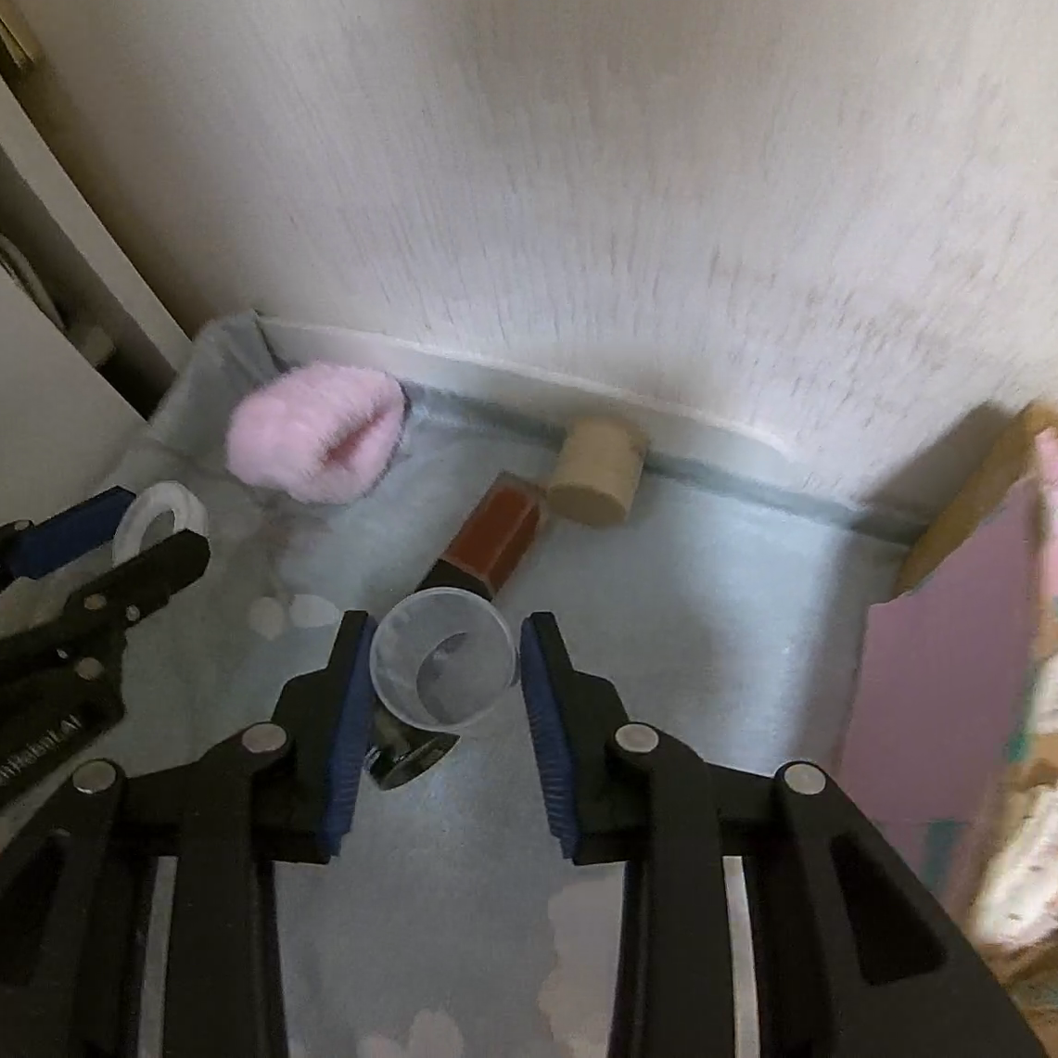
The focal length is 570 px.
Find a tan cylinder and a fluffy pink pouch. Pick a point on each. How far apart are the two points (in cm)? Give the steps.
Tan cylinder: at (598, 461), depth ≈ 20.6 cm
Fluffy pink pouch: at (315, 447), depth ≈ 21.2 cm
Gap across the image ≈ 10.6 cm
Depth gap = 21.2 − 20.6 = 0.6 cm
Straight-line distance = √(gap across the image² + depth gap²) = √(10.6² + 0.6²) = 10.6 cm
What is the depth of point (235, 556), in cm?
24.9
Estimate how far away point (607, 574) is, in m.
0.206
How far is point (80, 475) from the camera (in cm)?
27.5
